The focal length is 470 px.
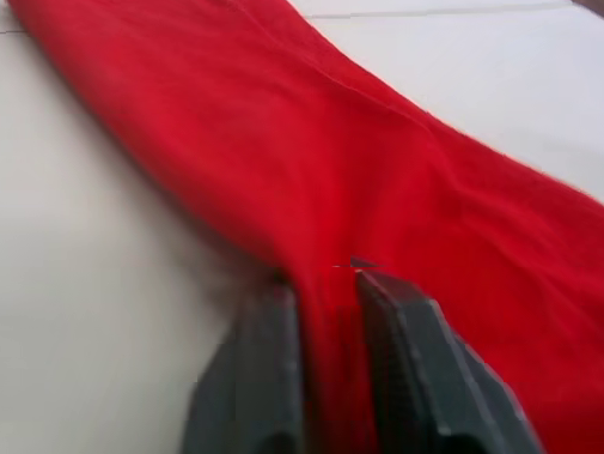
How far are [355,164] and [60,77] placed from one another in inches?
3.89

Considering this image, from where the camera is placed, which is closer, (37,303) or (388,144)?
(37,303)

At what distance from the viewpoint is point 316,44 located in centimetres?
20.6

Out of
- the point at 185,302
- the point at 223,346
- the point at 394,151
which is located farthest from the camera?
the point at 394,151

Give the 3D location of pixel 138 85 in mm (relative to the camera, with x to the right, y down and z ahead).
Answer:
(-50, -43, 143)

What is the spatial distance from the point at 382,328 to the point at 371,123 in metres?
0.098

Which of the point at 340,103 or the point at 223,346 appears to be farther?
the point at 340,103

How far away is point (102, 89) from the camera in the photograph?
0.139m

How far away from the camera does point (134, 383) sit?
8.4 centimetres

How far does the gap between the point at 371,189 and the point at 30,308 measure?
0.290 ft

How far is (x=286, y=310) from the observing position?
0.074 meters

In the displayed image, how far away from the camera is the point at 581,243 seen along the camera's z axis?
0.458 ft

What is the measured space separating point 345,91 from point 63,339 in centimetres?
12.4

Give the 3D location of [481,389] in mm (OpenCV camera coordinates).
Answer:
(24, 22, 63)

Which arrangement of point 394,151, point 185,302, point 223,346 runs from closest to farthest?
1. point 223,346
2. point 185,302
3. point 394,151

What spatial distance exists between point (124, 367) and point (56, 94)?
0.098m

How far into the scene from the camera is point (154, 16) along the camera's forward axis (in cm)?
18.4

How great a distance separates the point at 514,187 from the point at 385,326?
0.329 ft

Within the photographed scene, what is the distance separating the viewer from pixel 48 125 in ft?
0.432

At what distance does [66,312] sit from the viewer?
9.2cm

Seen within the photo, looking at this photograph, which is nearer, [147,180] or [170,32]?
[147,180]

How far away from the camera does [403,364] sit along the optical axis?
66 mm

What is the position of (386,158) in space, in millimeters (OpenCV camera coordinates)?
(25, -20, 143)
